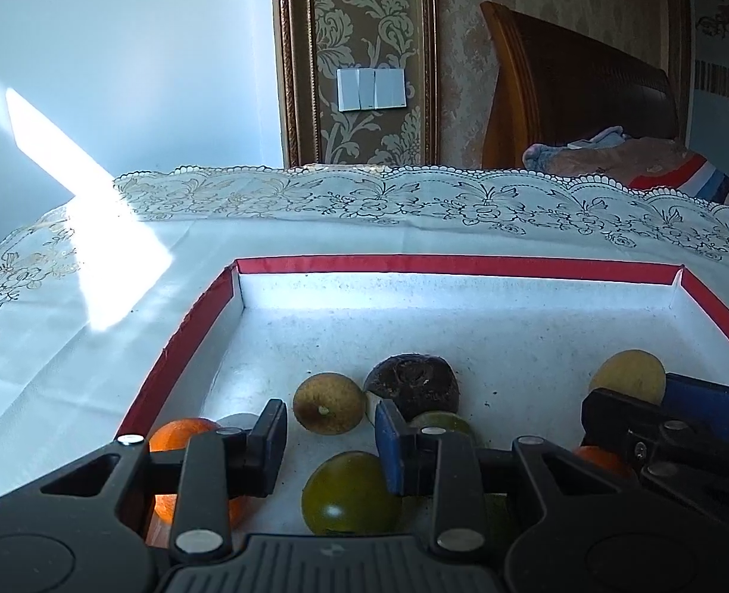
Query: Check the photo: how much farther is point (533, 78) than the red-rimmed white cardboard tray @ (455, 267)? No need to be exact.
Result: Close to 32 inches.
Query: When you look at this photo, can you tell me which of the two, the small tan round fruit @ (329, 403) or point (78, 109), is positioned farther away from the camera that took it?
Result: The farther one is point (78, 109).
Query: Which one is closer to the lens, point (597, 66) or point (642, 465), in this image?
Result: Point (642, 465) is nearer the lens.
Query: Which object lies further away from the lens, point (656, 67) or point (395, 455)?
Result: Point (656, 67) is farther.
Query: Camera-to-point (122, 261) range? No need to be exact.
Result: It's about 14 inches away.
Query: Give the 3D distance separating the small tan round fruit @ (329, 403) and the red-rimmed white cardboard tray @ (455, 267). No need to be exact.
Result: My estimate is 5 inches.
